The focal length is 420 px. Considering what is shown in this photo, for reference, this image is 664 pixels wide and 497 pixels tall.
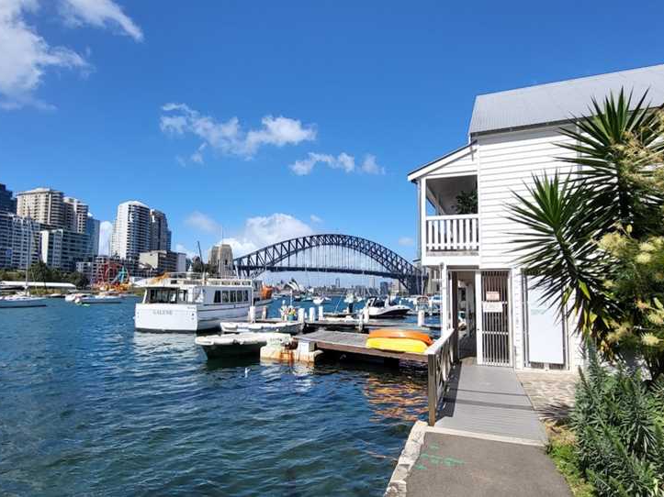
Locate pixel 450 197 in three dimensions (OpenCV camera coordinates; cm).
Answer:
(470, -203, 1716)

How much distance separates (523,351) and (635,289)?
232 inches

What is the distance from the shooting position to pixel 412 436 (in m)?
6.13

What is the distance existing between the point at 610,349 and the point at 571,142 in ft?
22.1

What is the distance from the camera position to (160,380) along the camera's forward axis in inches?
586

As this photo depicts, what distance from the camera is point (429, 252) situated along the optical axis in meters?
12.2

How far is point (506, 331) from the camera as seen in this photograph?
38.3 feet

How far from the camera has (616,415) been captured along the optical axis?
4952 mm

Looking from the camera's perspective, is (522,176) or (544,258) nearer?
(544,258)

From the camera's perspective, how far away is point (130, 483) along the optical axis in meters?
6.64

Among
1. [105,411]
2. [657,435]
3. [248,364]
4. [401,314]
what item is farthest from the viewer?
[401,314]

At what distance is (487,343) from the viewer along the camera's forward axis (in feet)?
38.9

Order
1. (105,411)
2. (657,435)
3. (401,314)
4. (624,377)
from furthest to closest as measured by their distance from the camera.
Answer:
(401,314) > (105,411) > (624,377) > (657,435)

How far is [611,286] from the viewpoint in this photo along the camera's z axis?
18.9 feet

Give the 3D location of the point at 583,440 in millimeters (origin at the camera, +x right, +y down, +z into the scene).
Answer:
(2876, 2210, 5013)

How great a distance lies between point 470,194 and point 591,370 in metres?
9.72

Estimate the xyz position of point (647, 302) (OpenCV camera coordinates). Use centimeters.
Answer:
(395, 68, 552)

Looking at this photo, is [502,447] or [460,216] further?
[460,216]

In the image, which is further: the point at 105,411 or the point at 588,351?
the point at 105,411

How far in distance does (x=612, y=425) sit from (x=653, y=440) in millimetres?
518

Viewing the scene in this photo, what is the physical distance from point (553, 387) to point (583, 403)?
4.43m

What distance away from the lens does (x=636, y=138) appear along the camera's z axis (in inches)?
238

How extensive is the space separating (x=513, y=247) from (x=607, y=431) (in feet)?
24.5
